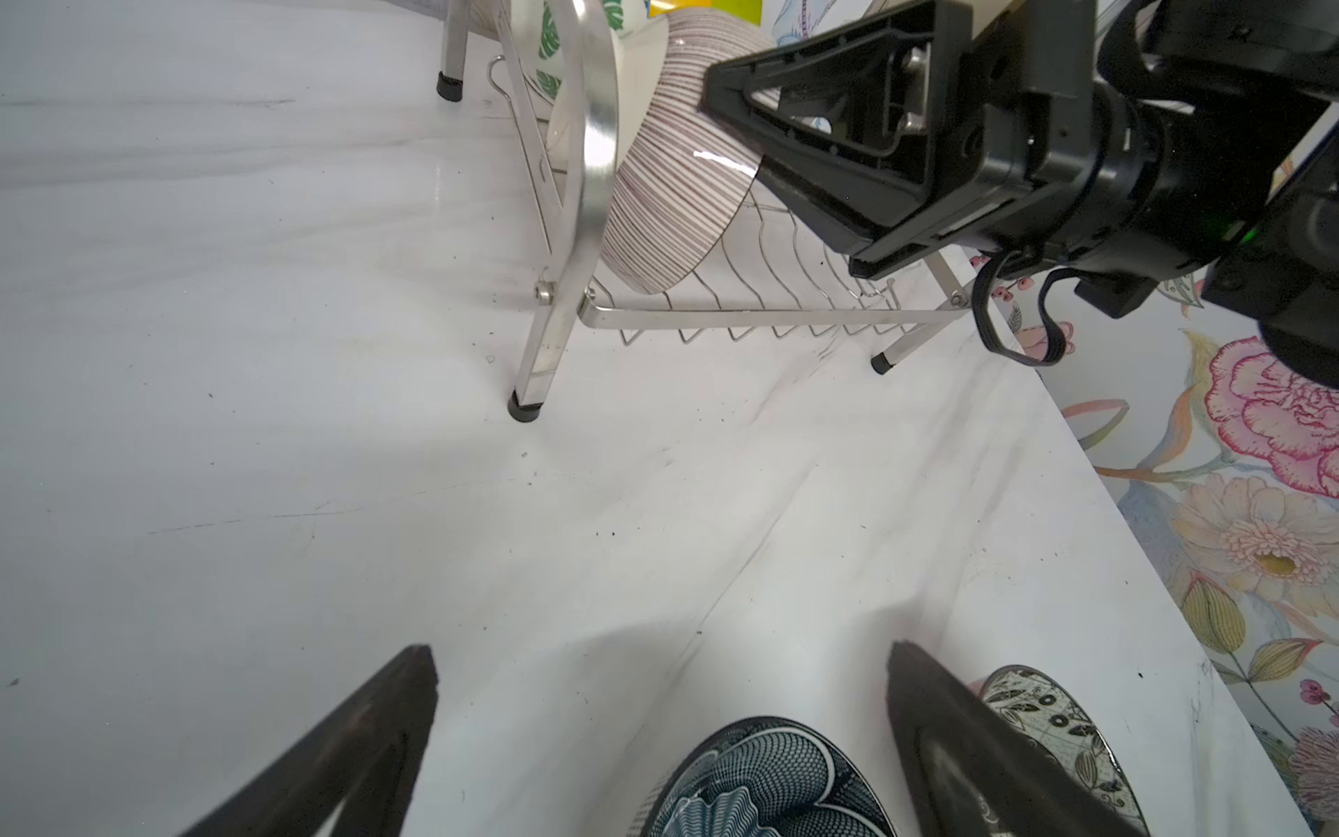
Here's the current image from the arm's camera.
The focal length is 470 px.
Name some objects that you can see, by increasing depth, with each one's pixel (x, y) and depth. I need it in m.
white floral cup: [639, 55]; 0.174 m
black patterned bowl: [764, 776]; 0.183 m
black patterned bowl: [1028, 699]; 0.247 m

